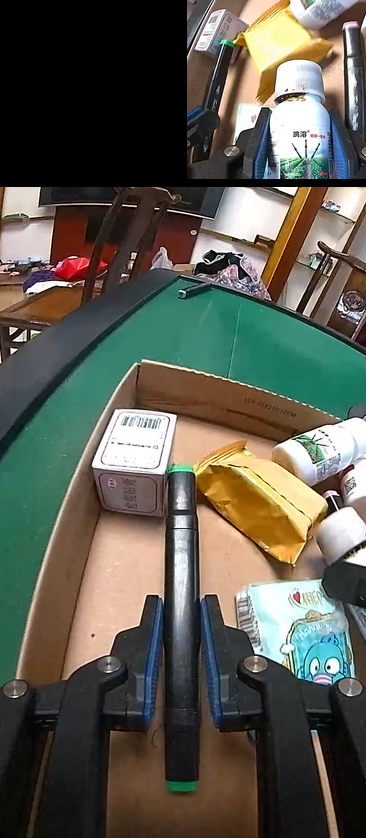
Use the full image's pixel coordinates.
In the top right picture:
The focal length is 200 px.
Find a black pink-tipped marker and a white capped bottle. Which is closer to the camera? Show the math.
Black pink-tipped marker: at (354, 94), depth ≈ 11.6 cm
White capped bottle: at (301, 149), depth ≈ 8.6 cm
Comparison: 8.6 < 11.6
Closer: white capped bottle
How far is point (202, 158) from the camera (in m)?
0.14
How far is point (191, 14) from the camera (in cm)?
29.3
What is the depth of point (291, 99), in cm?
10.4
